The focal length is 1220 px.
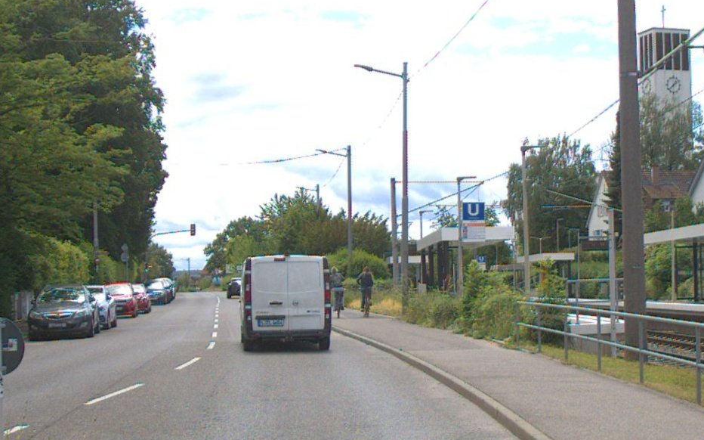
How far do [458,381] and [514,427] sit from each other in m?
4.56

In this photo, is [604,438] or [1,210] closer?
[604,438]

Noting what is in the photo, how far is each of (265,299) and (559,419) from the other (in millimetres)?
13592

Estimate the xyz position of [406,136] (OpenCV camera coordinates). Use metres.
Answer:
(1.96, -2.86, 43.96)

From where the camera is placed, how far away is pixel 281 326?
24.6 metres

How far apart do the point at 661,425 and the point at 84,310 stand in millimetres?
25361

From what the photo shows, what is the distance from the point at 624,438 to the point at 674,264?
46.4 metres

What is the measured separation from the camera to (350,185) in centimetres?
7510

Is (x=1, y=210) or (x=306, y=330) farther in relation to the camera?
(x=1, y=210)

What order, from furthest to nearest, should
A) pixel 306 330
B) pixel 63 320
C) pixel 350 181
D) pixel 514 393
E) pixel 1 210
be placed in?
pixel 350 181
pixel 1 210
pixel 63 320
pixel 306 330
pixel 514 393

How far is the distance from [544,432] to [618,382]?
519 centimetres

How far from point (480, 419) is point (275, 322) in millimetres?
12465

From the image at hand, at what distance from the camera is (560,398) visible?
537 inches

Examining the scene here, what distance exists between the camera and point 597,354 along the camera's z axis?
22.3m

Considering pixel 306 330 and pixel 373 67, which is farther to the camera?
pixel 373 67

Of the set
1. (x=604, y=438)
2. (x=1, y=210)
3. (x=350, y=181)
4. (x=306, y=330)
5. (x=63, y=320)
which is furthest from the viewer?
(x=350, y=181)

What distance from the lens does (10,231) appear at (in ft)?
140

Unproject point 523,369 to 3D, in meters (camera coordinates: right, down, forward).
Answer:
(2.57, 2.12, 18.06)

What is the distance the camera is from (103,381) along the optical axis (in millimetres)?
18531

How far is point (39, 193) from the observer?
42151 millimetres

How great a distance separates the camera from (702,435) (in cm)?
1068

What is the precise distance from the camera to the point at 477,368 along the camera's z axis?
18038 mm

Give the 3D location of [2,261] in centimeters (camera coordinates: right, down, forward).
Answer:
(-1164, 134, 4103)
